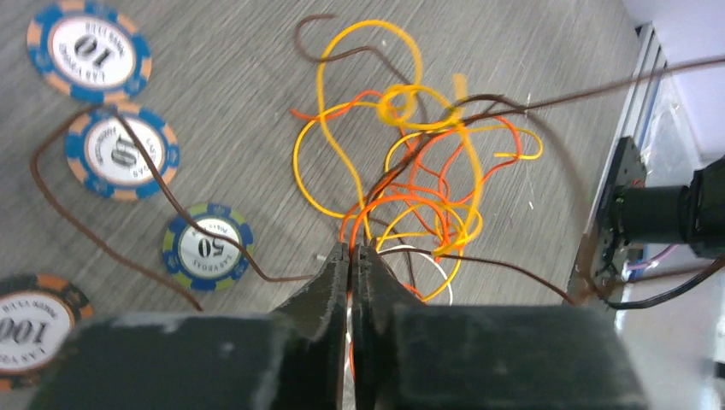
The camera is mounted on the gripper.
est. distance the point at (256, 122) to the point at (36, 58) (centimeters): 8.6
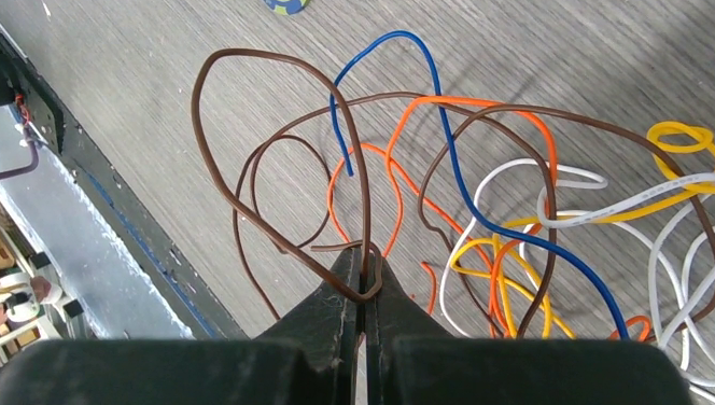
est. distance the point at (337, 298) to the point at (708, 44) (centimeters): 11.9
